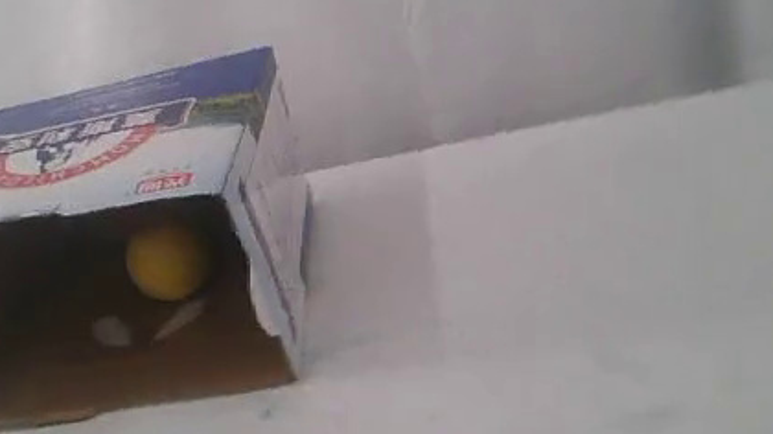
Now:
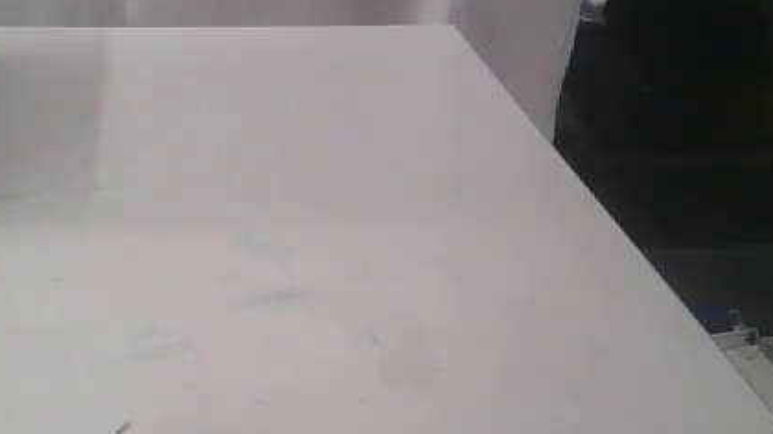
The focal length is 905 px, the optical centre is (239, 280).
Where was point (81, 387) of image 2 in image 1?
out of view
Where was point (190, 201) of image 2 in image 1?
[535, 320]
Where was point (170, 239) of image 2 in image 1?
[523, 365]
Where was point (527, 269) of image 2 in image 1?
out of view
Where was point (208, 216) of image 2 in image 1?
[557, 334]
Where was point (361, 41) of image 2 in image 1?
[683, 109]
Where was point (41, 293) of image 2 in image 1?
out of view
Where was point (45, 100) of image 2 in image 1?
[377, 237]
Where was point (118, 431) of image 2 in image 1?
out of view
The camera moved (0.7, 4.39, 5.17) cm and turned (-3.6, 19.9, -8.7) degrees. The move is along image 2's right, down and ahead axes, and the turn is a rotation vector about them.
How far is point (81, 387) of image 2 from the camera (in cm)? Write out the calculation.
In image 1: out of view, so can't triangulate
Estimated depth: about 37.1 cm
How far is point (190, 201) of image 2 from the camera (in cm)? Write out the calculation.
In image 1: (535, 320)
Lens distortion: small
Corrected for the turn = (535, 320) rotated by (3.6, -19.9, 8.7) degrees = (207, 281)
Parallax in y = 281 - 201 = 80 px
Pixels from centre = 281 - 280 = 1 px
Depth = (focal length * move down - pixels from centre * move ahead) / parallax = (905 * 4.39 - 1 * 5.17) / 80 = (3972.95 - 5.17) / 80 = 3967.78 / 80 = 49.6 cm
